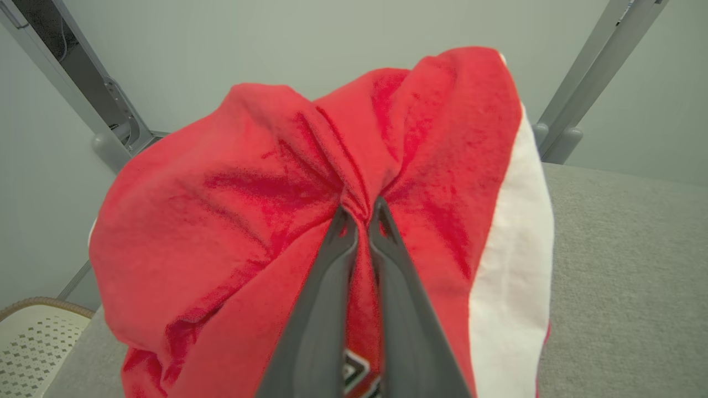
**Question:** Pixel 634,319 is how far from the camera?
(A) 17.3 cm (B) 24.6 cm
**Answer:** (A)

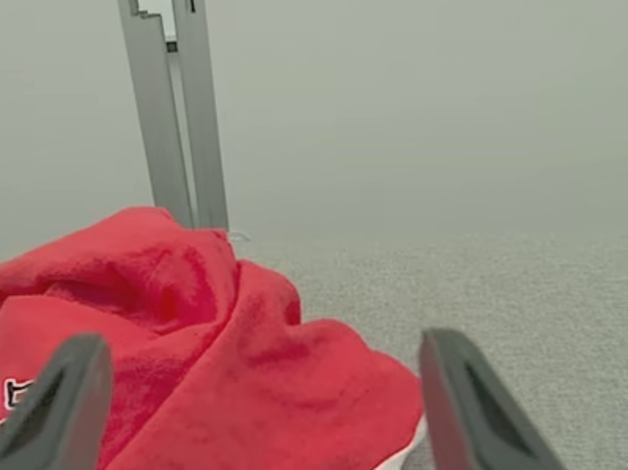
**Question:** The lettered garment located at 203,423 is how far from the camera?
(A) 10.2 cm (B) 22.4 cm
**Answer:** (B)

